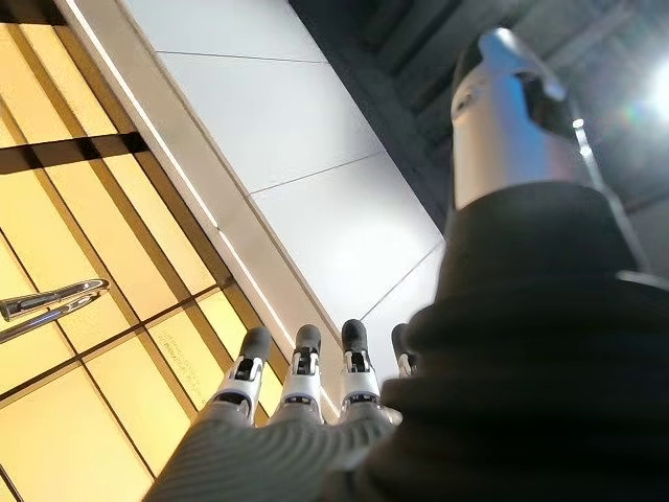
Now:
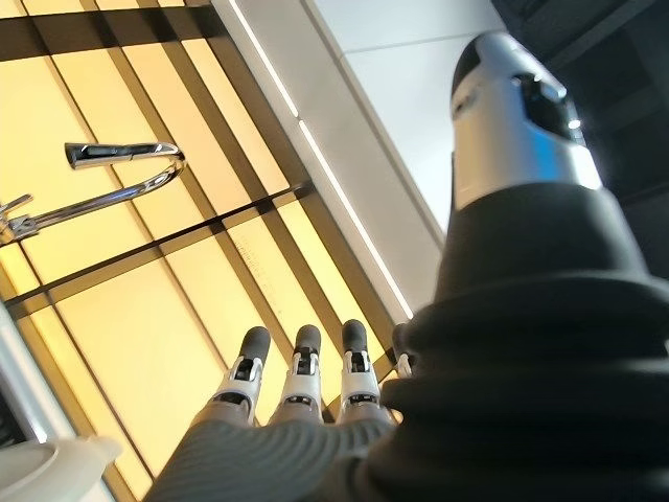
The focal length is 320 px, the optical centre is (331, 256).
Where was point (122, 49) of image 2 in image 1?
[48, 175]
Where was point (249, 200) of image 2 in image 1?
[173, 299]
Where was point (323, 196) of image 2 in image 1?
[242, 288]
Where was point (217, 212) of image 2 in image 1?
[141, 319]
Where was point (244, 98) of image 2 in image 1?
[169, 205]
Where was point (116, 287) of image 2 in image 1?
[39, 406]
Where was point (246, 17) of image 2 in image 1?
[169, 148]
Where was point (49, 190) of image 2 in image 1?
out of view
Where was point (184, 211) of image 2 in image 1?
[109, 320]
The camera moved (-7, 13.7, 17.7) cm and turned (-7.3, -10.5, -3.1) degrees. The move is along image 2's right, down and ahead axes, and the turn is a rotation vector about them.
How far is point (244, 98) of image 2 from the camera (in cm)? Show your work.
Same point in image 1: (169, 205)
Lens distortion: small
With the camera's turn undone = (169, 205) rotated by (7.3, 10.5, 3.1) degrees = (237, 160)
Disparity in y = 160 − 98 = 62 px
Pixels from centre = 160 − 256 = -96 px
Depth = (focal length × move down − pixels from centre × move ahead) / disparity = (320 × 13.7 − (-96) × 17.7) / 62 = (4384 − (-1699.2)) / 62 = 6083.2 / 62 = 98.1 cm
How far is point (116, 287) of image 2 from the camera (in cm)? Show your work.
Same point in image 1: (39, 406)
Lens distortion: small
With the camera's turn undone = (39, 406) rotated by (7.3, 10.5, 3.1) degrees = (136, 332)
Disparity in y = 332 − 287 = 45 px
Pixels from centre = 332 − 256 = 76 px
Depth = (focal length × move down − pixels from centre × move ahead) / disparity = (320 × 13.7 − 76 × 17.7) / 45 = (4384 − 1345.2) / 45 = 3038.8 / 45 = 67.5 cm
